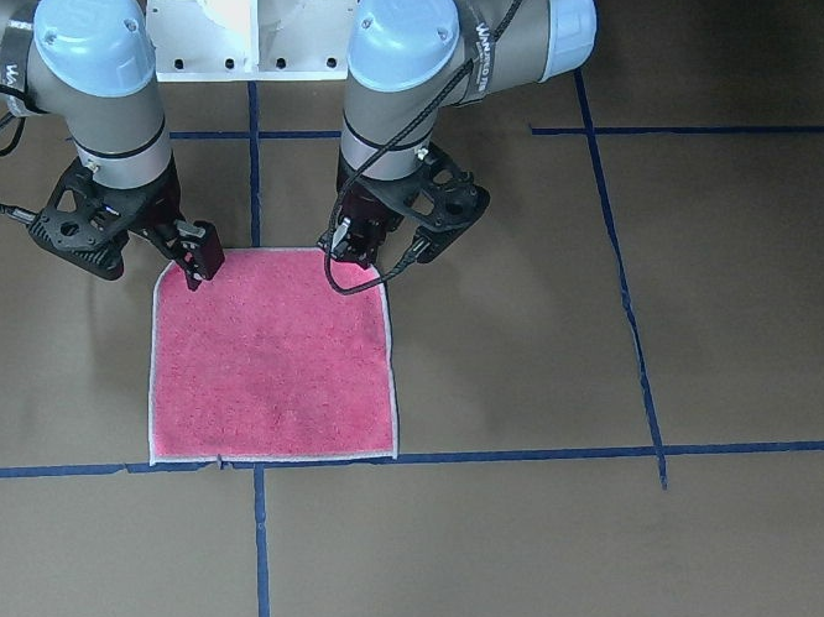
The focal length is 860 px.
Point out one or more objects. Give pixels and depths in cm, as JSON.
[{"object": "pink and grey towel", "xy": [255, 355], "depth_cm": 88.4}]
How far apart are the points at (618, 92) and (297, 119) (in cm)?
39.6
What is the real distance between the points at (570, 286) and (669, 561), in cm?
30.0
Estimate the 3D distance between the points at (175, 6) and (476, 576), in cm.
75.7
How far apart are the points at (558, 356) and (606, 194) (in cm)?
22.0
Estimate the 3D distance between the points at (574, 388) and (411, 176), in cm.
30.5
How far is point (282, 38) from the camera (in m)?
1.027
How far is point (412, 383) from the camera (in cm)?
87.5
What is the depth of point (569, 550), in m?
0.811
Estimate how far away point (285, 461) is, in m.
0.836
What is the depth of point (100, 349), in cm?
87.7
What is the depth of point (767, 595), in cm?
80.3
